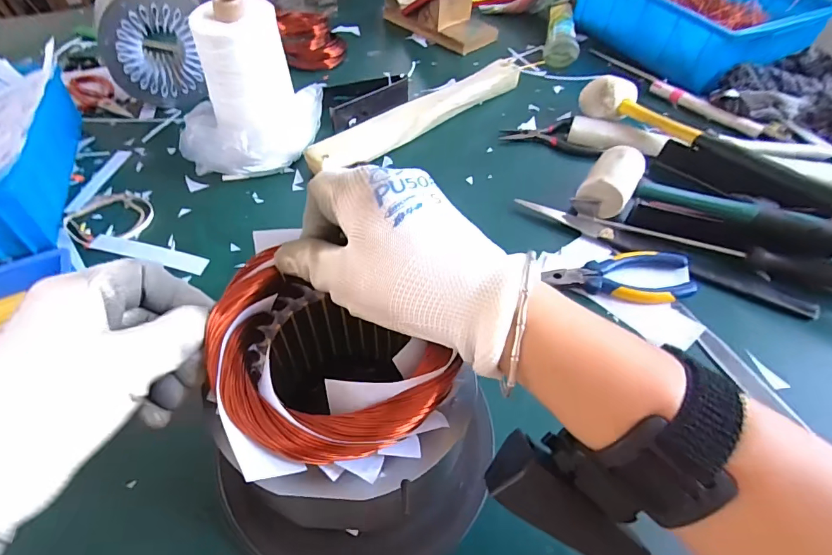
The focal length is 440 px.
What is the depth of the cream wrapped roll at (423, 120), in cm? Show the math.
Opposite edges: (308, 167), (521, 71)
Actual size ≈ 30.1 cm
Size in the image = √((521 - 308)² + (167 - 71)²) = 234 px
Distance from the camera = focal length × actual size / size in the image = 440 × 30.1 / 234 = 56.6 cm
